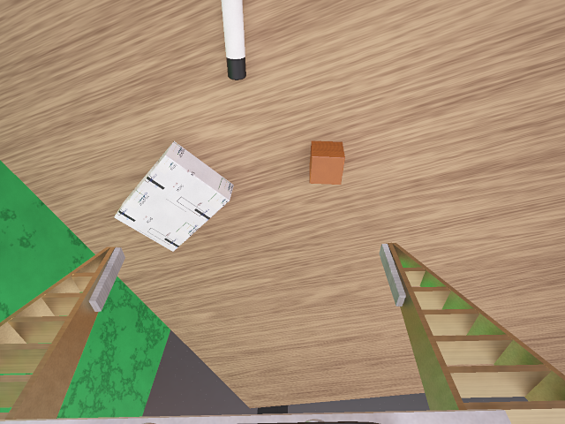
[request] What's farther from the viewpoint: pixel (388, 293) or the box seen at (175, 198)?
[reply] pixel (388, 293)
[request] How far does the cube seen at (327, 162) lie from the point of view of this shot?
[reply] approx. 260 mm
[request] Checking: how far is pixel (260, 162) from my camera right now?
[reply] approx. 293 mm
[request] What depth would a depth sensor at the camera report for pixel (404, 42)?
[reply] approx. 227 mm
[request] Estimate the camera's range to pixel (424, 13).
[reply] approx. 216 mm
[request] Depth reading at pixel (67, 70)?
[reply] approx. 250 mm
